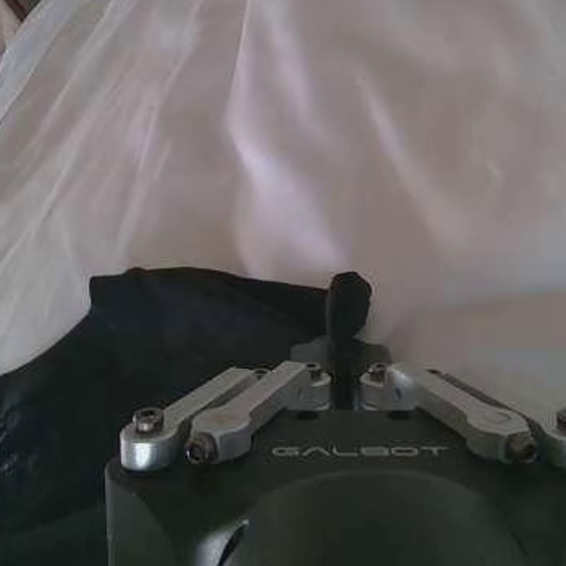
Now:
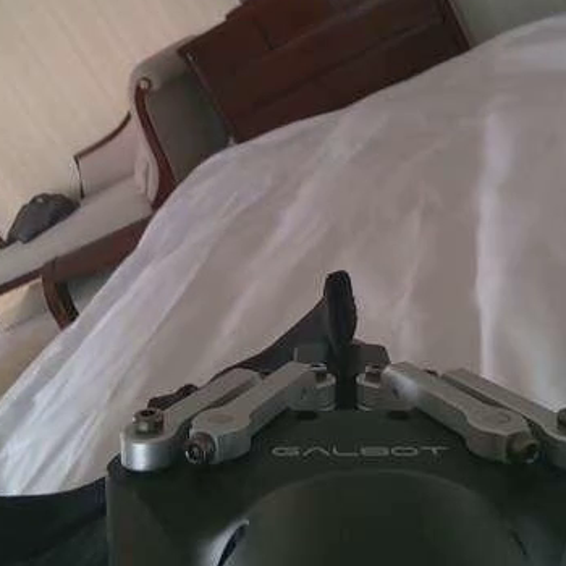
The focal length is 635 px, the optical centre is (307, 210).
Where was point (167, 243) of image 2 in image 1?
[12, 70]
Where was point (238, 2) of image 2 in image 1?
out of view
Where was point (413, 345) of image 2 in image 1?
[191, 48]
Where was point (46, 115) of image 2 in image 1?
out of view
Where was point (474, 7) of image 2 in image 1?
out of view
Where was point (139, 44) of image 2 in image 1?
out of view
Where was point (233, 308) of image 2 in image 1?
[60, 90]
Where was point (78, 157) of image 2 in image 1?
out of view
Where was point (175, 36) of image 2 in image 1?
out of view
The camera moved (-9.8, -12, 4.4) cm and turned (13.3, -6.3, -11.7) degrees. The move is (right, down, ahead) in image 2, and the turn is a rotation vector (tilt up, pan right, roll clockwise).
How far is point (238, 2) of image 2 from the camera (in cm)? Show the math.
Same point in image 1: out of view, so can't triangulate
Estimated depth ≈ 315.8 cm
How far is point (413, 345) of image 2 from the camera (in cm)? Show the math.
Same point in image 1: (191, 48)
Lens distortion: small
Without the rotation = (191, 48) rotated by (-13.3, 6.3, 11.7) degrees = (283, 187)
Shift in y = 187 − 345 = -158 px
Pixels from centre = 187 − 210 = -23 px
Depth = (focal length × move down − pixels from centre × move ahead) / shift = (635 × (-12) − (-23) × 4.4) / (-158) = (-7620 − (-101.2)) / (-158) = -7518.8 / (-158) = 47.6 cm
